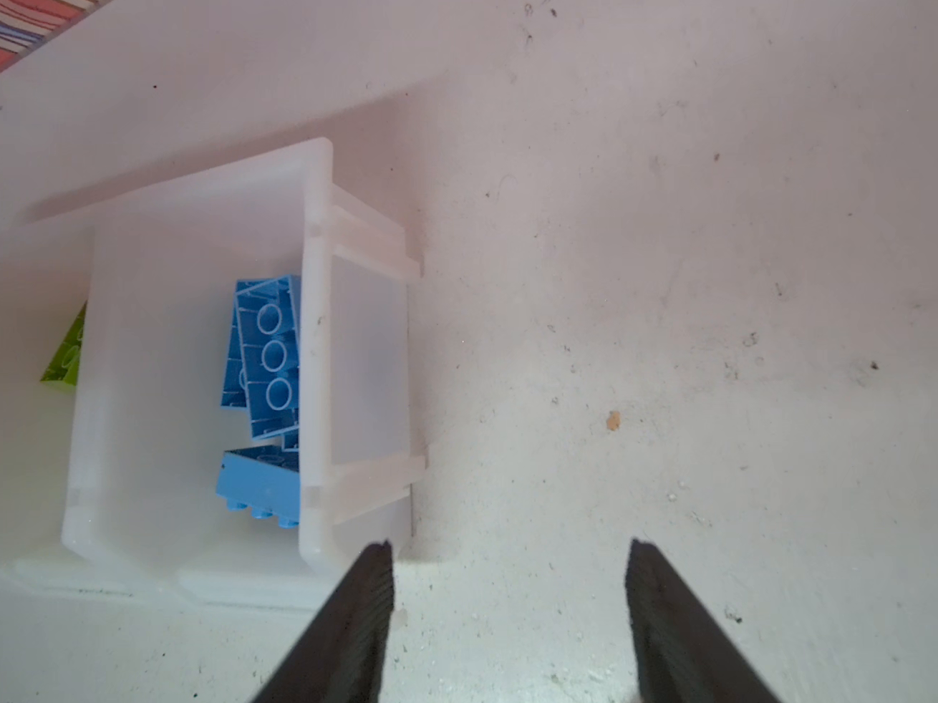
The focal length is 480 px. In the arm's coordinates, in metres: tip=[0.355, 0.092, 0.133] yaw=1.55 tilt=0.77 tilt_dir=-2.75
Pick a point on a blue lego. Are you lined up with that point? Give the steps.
Blue lego: pixel (260, 472)
Going straight down, the gripper lands at: (600, 485)
Offset right in the image ≈ -0.151 m
Offset up in the image ≈ 0.003 m
Image right, in the arm's axes = (cos(yaw), sin(yaw)) = (cos(1.55), sin(1.55)) = (0.021, 1.000)
Image up, in the arm's axes = (-sin(yaw), cos(yaw)) = (-1.000, 0.021)
Move = offset right × image right + offset up × image up = -0.151 × (0.021, 1.000) + 0.003 × (-1.000, 0.021) = (-0.006, -0.151) m
Goal = tip + move = (0.355, 0.092) + (-0.006, -0.151) = (0.349, -0.059) m
Distance to move = √((-0.006)² + (-0.151)²) = 0.151 m
Lined up (within 0.02 m)? 0.151 ≥ 0.02, so no
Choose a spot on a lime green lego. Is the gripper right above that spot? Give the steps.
Lime green lego: pixel (54, 380)
Going straight down, the gripper lands at: (600, 485)
Offset right in the image ≈ -0.305 m
Offset up in the image ≈ 0.046 m
Image right, in the arm's axes = (cos(yaw), sin(yaw)) = (cos(1.55), sin(1.55)) = (0.021, 1.000)
Image up, in the arm's axes = (-sin(yaw), cos(yaw)) = (-1.000, 0.021)
Move = offset right × image right + offset up × image up = -0.305 × (0.021, 1.000) + 0.046 × (-1.000, 0.021) = (-0.052, -0.304) m
Goal = tip + move = (0.355, 0.092) + (-0.052, -0.304) = (0.303, -0.212) m
Distance to move = √((-0.052)² + (-0.304)²) = 0.308 m
Lined up (within 0.02 m)? 0.308 ≥ 0.02, so no
